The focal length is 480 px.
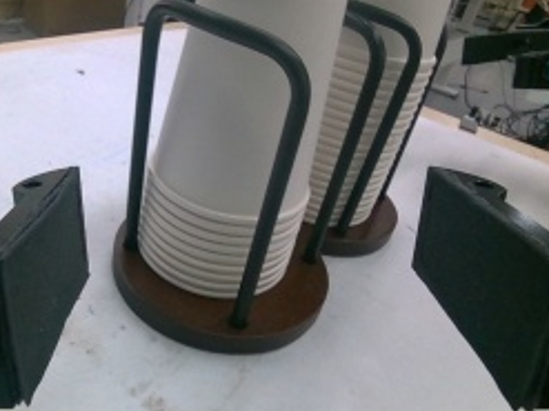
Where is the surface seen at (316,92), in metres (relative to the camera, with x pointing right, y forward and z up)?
(0.015, 0.181, 0.042)

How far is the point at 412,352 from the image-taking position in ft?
0.76

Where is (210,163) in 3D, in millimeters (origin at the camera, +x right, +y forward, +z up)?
(-25, 180, 16)

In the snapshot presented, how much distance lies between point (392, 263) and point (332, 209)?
0.08 meters

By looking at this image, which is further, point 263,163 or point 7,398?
point 263,163

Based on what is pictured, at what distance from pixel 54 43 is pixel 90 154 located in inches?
9.55

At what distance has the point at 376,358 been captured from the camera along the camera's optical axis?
0.22 metres

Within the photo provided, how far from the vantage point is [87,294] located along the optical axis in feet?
0.67

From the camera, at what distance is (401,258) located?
29.8 cm

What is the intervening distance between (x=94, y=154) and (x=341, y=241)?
167 millimetres

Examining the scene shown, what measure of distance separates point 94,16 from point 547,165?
2.40 meters

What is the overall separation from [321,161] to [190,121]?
0.325ft

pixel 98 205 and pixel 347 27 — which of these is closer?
pixel 347 27

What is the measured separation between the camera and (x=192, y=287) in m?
0.20

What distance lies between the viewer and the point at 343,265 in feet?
0.90

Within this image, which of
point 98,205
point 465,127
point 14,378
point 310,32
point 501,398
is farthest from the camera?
point 465,127

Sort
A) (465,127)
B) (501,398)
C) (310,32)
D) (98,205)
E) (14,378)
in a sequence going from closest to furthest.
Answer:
(14,378) → (310,32) → (501,398) → (98,205) → (465,127)

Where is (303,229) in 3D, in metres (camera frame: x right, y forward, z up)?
(0.015, 0.267, -0.013)

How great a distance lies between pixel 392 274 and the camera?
28.2 cm

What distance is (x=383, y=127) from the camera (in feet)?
0.80

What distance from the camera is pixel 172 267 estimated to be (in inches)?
8.02

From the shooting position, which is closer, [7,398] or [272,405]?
[7,398]

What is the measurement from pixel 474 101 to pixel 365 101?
318.1cm
